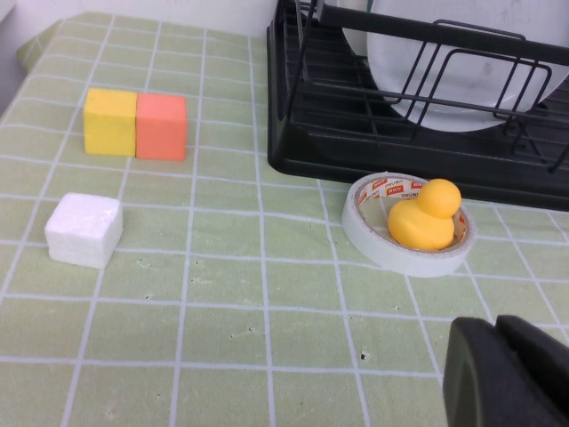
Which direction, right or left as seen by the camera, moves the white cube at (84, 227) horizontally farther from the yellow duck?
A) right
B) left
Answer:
B
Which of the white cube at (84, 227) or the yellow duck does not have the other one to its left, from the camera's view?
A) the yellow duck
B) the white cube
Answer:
B
